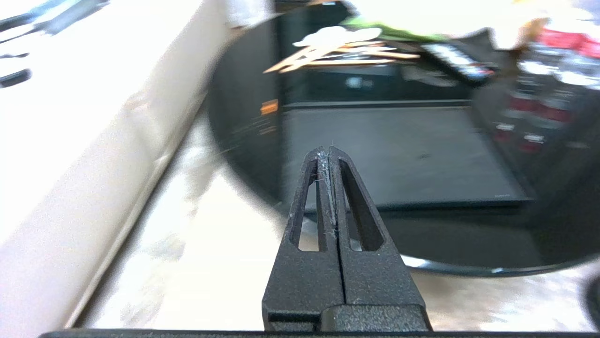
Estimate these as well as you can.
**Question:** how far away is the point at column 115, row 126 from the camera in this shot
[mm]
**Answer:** About 729 mm from the camera.

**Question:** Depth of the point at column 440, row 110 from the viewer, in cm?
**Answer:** Its depth is about 58.8 cm.

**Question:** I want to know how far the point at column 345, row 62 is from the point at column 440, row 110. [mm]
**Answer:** It's about 259 mm.

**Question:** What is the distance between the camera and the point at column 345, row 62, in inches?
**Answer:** I'd say 28.8 in.

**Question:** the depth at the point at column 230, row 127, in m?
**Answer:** Depth: 0.589 m.

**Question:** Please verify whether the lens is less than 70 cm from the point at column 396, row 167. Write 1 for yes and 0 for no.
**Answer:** 1

